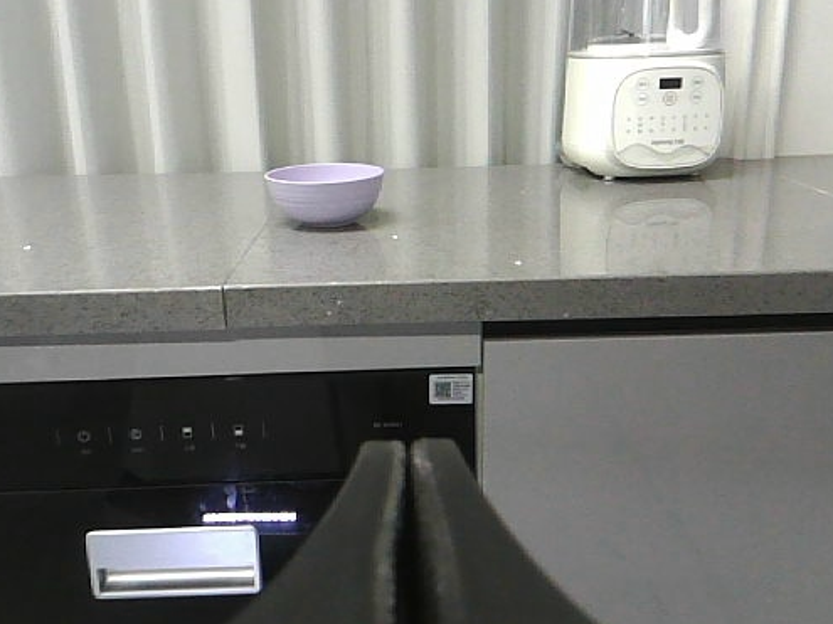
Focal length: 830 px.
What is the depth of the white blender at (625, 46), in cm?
120.4
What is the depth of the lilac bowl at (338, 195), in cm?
90.8
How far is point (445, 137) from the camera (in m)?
1.380
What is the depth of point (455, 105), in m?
1.360
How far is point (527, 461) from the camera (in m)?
0.800
